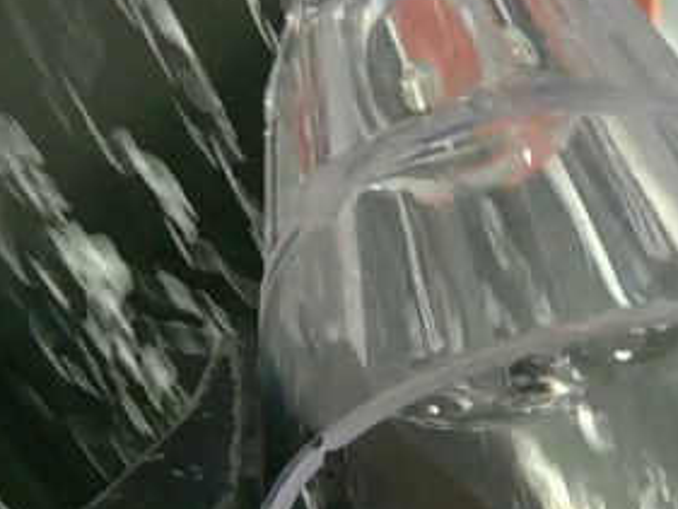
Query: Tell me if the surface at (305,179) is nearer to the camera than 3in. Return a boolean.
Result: False
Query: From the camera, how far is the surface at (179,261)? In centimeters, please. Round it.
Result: 47cm.
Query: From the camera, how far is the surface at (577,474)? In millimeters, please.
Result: 141mm.
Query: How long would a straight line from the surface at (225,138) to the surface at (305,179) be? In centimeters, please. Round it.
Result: 35cm.
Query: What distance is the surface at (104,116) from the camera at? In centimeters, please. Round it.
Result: 48cm.
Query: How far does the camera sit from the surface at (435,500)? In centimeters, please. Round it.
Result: 9cm.
